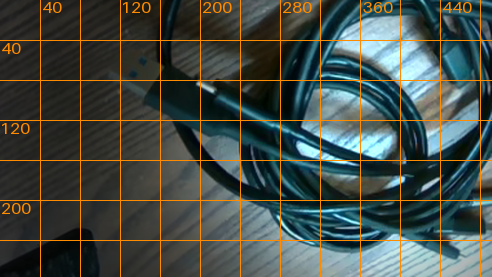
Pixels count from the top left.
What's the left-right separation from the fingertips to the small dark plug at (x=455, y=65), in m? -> The TCP must translate sideways to align with the small dark plug at (x=455, y=65), by 0.059 meters right.
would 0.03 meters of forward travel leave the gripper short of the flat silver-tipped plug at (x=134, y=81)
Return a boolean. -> true
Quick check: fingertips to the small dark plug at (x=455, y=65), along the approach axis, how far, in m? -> The approach depth from the fingertips to the small dark plug at (x=455, y=65) is about 0.090 meters.
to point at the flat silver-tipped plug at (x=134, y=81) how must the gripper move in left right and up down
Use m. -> The gripper is lined up with the flat silver-tipped plug at (x=134, y=81) once it moves 0.053 meters left and 0.022 meters up.
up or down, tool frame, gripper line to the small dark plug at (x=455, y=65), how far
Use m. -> To bring the jaws onto the small dark plug at (x=455, y=65) vertically in the wrist view, the gripper should travel 0.012 meters up.
